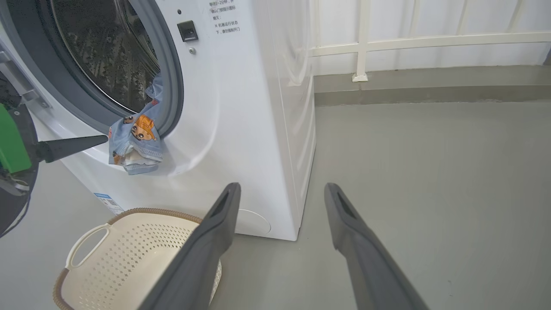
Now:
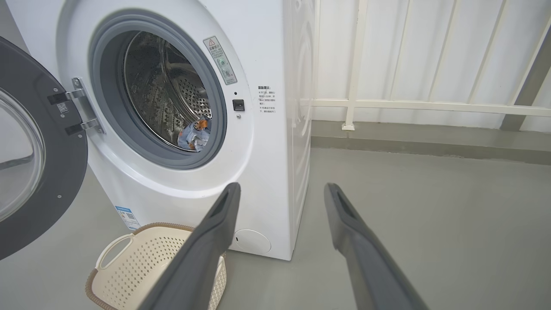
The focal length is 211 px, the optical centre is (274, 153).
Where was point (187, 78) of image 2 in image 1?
hidden
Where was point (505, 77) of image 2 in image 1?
out of view
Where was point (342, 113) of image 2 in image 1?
[351, 62]
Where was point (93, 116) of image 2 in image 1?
[29, 86]
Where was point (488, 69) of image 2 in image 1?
out of view
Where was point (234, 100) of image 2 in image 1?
[180, 25]
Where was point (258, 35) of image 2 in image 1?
out of view
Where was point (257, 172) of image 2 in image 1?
[234, 133]
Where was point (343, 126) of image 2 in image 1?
[354, 77]
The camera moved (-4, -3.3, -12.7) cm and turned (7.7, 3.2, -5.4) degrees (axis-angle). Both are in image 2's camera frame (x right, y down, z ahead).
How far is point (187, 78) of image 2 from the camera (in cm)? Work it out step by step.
Same point in image 1: hidden, so can't triangulate
Estimated depth ~ 72.3 cm
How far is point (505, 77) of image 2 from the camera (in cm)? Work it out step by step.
Same point in image 1: out of view, so can't triangulate
Estimated depth ~ 90.9 cm
